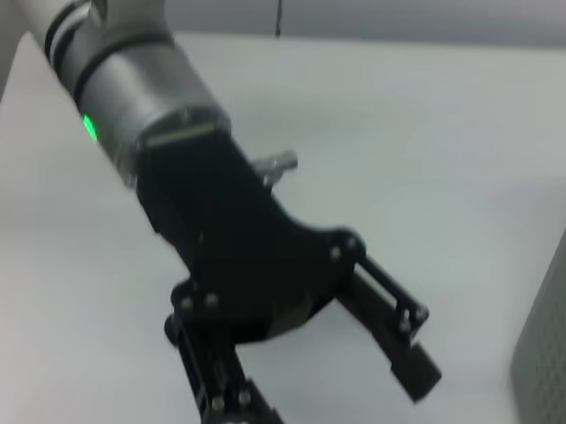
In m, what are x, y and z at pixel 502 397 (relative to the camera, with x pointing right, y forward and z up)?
(0.128, 0.478, -0.108)

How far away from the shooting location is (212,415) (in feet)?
1.049

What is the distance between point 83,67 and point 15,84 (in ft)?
0.992

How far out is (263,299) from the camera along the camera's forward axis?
0.335 meters

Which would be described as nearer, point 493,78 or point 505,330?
point 505,330

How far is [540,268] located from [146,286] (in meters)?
0.263

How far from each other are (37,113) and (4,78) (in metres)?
0.208

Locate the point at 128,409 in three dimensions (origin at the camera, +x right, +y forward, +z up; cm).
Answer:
(-8.6, 45.5, -11.0)

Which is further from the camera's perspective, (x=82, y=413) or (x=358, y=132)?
(x=358, y=132)

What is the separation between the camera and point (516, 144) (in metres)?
0.654

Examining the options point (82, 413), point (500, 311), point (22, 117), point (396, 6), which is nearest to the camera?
point (82, 413)

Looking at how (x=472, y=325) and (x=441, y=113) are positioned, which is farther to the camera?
(x=441, y=113)

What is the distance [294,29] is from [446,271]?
318mm

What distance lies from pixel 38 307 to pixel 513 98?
0.424 meters

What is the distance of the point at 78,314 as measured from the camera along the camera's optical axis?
0.500m

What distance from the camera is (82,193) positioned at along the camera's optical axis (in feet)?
1.893

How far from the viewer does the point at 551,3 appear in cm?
75.3

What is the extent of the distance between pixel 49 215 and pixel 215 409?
283 millimetres

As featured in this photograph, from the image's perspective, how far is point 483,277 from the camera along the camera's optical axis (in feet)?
1.792

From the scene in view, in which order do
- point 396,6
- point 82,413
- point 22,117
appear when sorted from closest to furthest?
point 82,413 → point 22,117 → point 396,6

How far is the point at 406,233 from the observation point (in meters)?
0.572

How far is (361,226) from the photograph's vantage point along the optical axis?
0.571 meters

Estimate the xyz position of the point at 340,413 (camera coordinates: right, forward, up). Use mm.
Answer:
(33, 462, -114)
